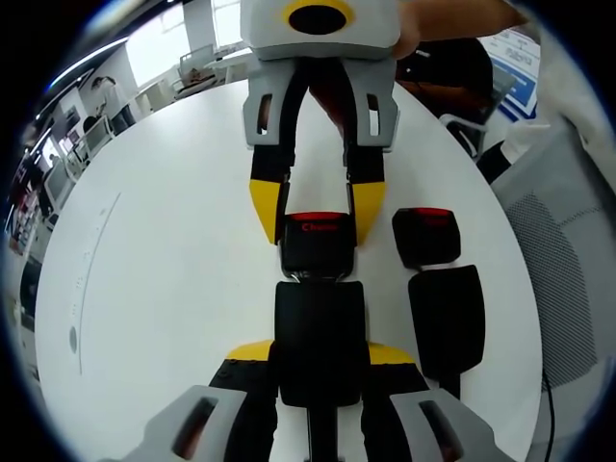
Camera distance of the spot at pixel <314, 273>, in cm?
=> Somewhere near 13.3 cm.
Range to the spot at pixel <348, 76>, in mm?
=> The spot at pixel <348, 76> sits about 90 mm away.
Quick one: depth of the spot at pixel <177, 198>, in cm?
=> Around 19.4 cm.
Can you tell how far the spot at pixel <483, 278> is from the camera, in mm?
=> The spot at pixel <483, 278> sits about 145 mm away.
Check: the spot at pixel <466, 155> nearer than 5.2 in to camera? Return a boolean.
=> False
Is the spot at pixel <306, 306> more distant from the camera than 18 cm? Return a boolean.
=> False
